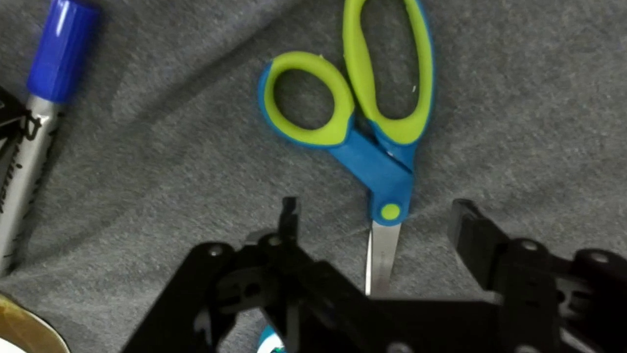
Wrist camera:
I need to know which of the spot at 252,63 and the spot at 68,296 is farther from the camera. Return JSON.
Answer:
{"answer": "spot at 68,296"}
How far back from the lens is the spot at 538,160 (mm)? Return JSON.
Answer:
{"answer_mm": 195}
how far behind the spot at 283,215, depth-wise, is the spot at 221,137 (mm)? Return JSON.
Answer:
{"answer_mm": 43}
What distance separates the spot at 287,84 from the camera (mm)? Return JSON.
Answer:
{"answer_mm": 171}
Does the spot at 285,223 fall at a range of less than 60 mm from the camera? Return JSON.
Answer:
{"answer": false}
